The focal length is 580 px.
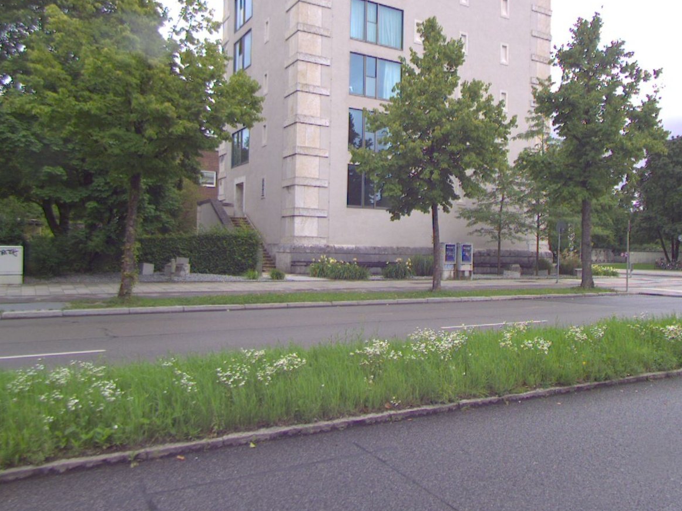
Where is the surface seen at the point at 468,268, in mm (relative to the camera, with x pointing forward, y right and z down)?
(27030, 6010, 594)

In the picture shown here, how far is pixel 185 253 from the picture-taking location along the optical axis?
23.4 m

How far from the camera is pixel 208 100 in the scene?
13526 mm

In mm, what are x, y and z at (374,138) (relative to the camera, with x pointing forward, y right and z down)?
(18257, 1069, -3568)

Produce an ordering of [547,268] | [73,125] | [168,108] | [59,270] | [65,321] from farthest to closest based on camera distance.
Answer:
[547,268] → [59,270] → [73,125] → [168,108] → [65,321]

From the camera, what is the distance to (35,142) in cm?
1842

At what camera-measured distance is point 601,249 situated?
73693 mm

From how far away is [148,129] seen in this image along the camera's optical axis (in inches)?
496

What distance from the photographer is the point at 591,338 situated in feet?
21.8

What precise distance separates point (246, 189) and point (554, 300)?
854 inches

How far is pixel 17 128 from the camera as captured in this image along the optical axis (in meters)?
18.1

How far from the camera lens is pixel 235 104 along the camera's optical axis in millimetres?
14183

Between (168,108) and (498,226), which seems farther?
(498,226)

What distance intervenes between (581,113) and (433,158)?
7353 millimetres

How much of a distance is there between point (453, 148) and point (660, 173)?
4850cm

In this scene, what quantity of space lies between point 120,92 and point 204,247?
1170 centimetres

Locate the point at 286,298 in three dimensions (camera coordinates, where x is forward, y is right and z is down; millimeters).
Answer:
(16244, -1498, 1159)

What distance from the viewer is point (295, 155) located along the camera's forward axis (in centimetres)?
2846

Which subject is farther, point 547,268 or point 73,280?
point 547,268

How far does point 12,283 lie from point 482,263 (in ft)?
78.1

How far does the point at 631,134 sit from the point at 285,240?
1593cm

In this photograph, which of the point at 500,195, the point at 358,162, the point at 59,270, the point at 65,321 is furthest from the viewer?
the point at 500,195

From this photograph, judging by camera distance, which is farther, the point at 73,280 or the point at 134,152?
the point at 73,280
